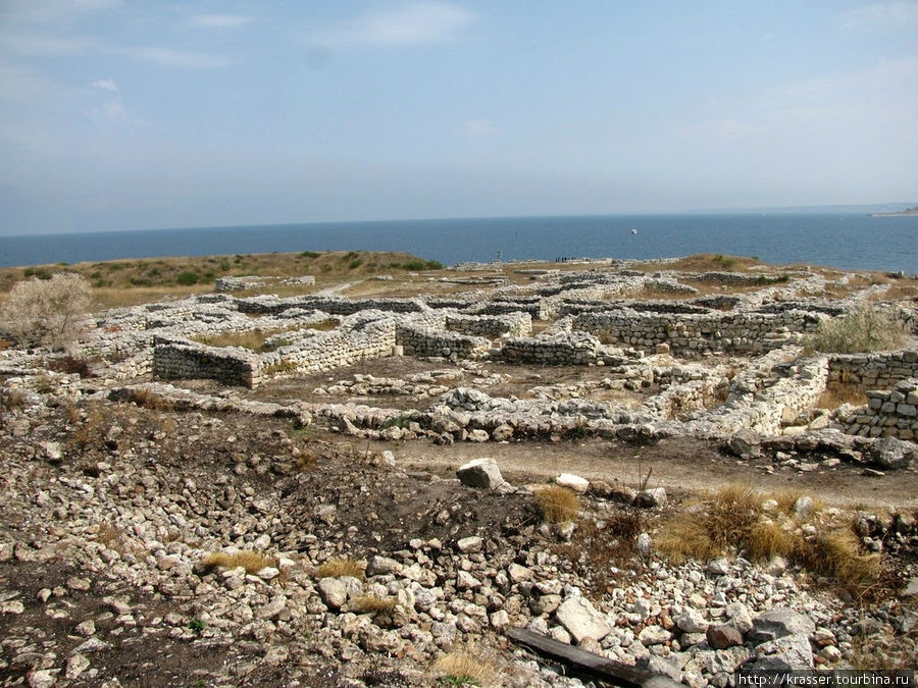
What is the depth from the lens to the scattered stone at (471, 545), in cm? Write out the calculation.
Edge pixels: (456, 546), (482, 543)
True size across the view ~ 28.9 cm
Size in the image = sqrt((482 - 456)**2 + (546 - 543)**2) = 26 px
Focal length ~ 620 px
Distance = focal length * true size / size in the image = 620 * 28.9 / 26 = 689.2 cm
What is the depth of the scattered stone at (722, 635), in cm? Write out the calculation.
Edge pixels: (706, 636), (743, 636)
True size across the view ~ 31.9 cm
Size in the image = 743 - 706 = 37 px
Distance = focal length * true size / size in the image = 620 * 31.9 / 37 = 534.5 cm
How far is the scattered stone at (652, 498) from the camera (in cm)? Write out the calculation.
Edge pixels: (635, 498), (666, 497)
True size across the view ~ 37.9 cm
Size in the image = sqrt((666 - 635)**2 + (498 - 497)**2) = 31 px
Distance = focal length * true size / size in the image = 620 * 37.9 / 31 = 758.0 cm
